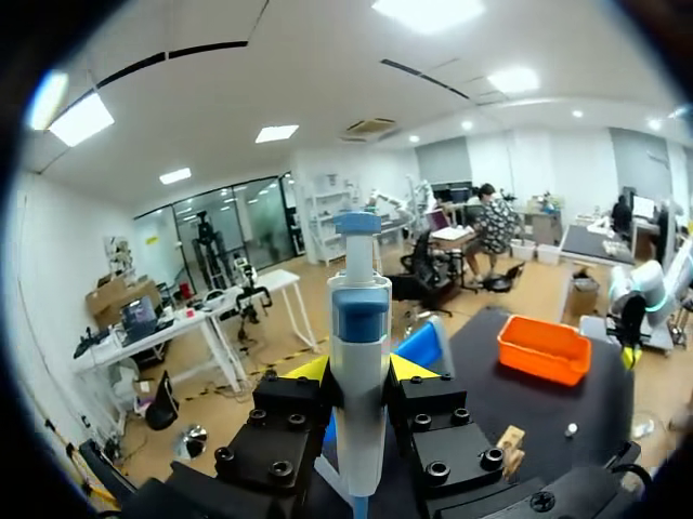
I'd like the distance from the camera to the point at (161, 274).
a: 3.97 m
b: 2.65 m
=> a
Seen from the camera, which is farther off, the point at (317, 284) or the point at (513, 411)?
a: the point at (317, 284)
b: the point at (513, 411)
=> a
Of the point at (170, 184) and the point at (266, 346), which has the smaller depth?
a: the point at (266, 346)
b: the point at (170, 184)
=> a
How much distance separates the camera from the point at (250, 204)?
a: 5.08 m
b: 2.53 m
=> a
